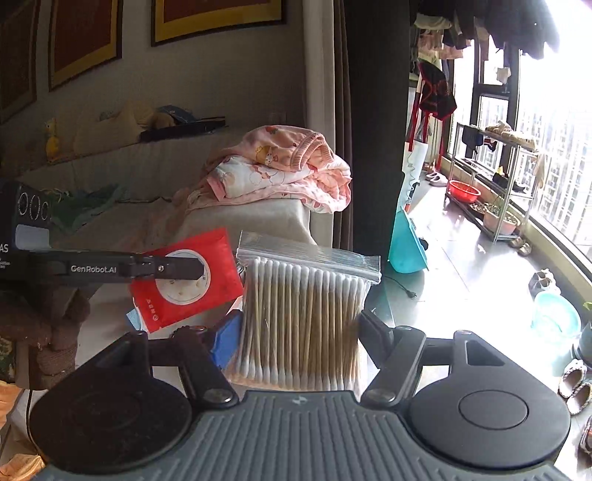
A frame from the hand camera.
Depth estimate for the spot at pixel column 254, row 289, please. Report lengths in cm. Close to 12.3 centimetres.
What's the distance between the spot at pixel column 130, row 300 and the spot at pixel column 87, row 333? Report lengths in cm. Best guess: 12.5 centimetres.
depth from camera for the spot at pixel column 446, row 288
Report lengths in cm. 131.4 centimetres.
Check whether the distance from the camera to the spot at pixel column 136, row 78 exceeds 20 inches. yes
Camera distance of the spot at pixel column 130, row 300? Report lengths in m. About 0.503 metres.
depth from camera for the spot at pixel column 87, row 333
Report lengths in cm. Somewhere near 41.4 centimetres.
